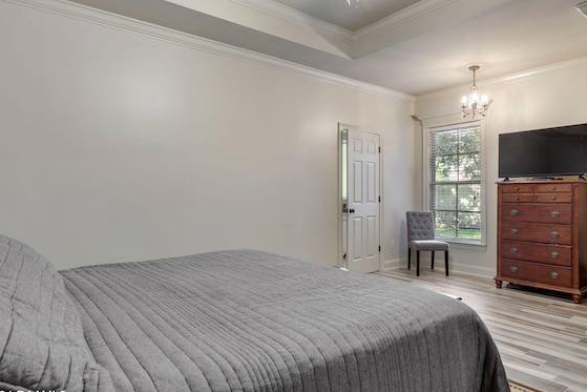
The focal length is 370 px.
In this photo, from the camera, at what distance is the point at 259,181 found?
4266 millimetres

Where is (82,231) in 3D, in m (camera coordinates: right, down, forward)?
(-1.79, 0.30, 3.24)

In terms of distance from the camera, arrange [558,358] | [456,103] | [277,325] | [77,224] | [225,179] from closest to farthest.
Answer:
[277,325]
[558,358]
[77,224]
[225,179]
[456,103]

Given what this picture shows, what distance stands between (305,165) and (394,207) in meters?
1.87

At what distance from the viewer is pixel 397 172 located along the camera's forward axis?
5.80 m

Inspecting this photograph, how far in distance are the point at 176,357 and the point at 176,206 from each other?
113 inches

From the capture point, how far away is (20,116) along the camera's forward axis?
2979 millimetres

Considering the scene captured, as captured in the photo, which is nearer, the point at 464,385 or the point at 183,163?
the point at 464,385

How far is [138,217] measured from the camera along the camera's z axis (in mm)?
3498

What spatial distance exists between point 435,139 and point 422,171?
55cm

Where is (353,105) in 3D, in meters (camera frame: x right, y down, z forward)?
(0.85, -1.28, 5.22)

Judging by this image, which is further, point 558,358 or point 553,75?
point 553,75

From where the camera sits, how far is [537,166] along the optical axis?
14.2 ft

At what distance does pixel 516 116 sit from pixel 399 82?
160cm

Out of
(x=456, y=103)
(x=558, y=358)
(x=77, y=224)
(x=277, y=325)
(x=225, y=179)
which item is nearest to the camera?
(x=277, y=325)

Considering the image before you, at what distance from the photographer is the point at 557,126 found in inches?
172

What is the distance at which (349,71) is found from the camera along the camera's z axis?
4.79m

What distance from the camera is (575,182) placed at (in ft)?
12.5

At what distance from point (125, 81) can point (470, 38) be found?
3.39m

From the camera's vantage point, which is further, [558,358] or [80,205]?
[80,205]

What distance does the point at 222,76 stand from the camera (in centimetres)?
401

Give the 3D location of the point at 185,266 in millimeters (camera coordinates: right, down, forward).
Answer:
(-630, 411, 2211)

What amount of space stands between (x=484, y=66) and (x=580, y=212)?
6.67 feet
